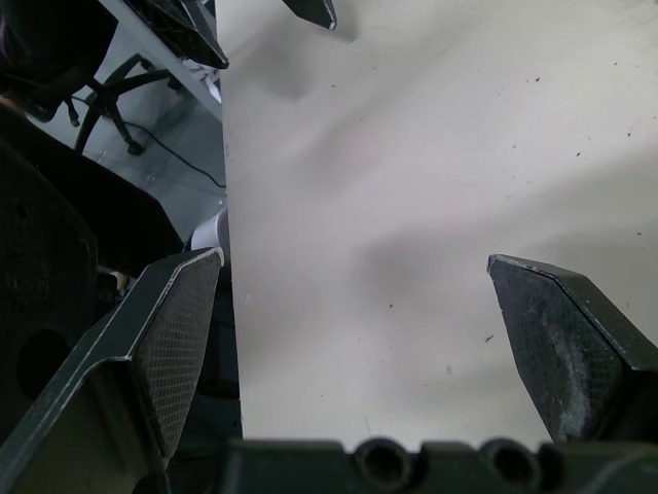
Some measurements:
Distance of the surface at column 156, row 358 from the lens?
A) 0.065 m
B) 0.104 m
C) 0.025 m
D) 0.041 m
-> A
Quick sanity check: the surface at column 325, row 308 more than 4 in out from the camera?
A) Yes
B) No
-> A
